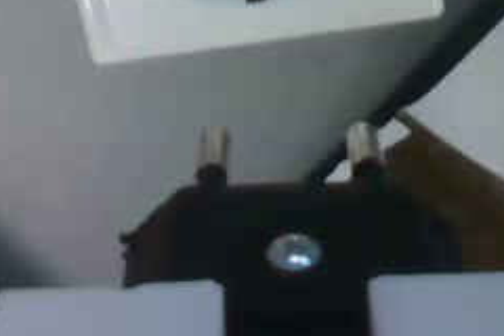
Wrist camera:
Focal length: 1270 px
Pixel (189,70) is 0.00 meters above the table.
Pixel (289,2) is 0.05 meters above the table.
